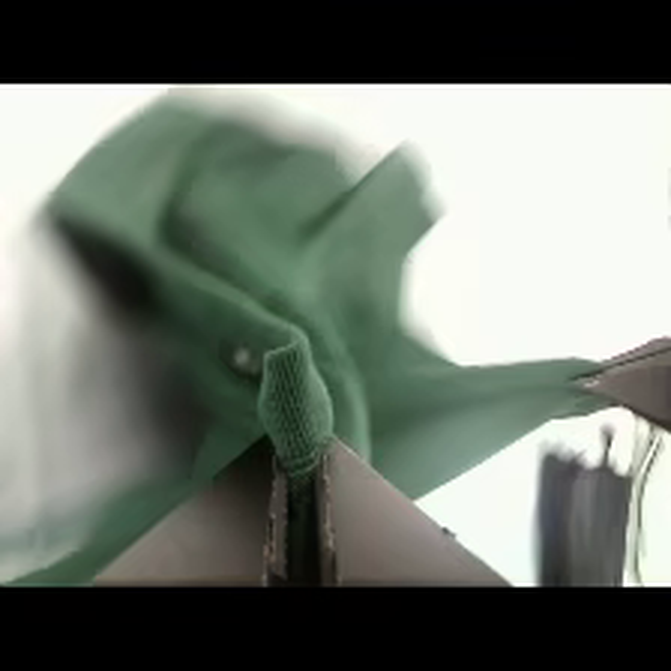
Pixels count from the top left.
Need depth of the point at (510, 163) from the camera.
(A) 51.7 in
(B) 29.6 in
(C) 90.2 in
B
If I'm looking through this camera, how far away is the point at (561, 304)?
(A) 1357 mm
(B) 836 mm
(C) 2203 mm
B
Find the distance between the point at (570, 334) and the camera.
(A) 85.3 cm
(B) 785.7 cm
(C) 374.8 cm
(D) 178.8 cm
A
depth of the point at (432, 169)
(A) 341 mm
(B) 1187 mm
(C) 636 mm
C
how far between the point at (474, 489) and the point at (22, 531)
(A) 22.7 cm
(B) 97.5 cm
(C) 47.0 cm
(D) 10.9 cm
C
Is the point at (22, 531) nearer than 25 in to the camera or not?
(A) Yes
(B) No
A
